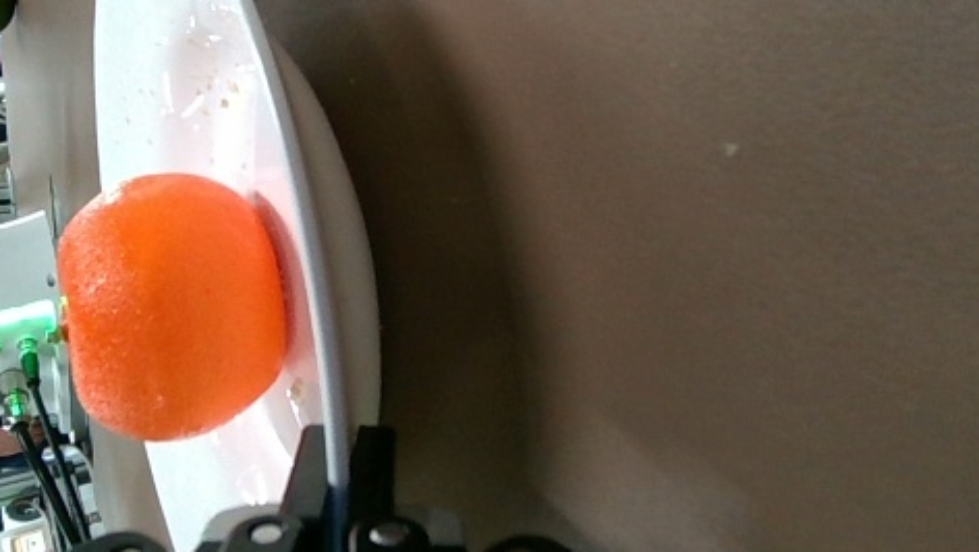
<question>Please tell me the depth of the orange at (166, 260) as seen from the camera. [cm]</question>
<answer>Its depth is about 19.1 cm.</answer>
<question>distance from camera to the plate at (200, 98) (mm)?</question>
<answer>261 mm.</answer>
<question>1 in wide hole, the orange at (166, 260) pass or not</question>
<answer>Nope</answer>
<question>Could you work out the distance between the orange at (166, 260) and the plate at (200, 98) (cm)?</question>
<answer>About 8.4 cm, straight-line.</answer>
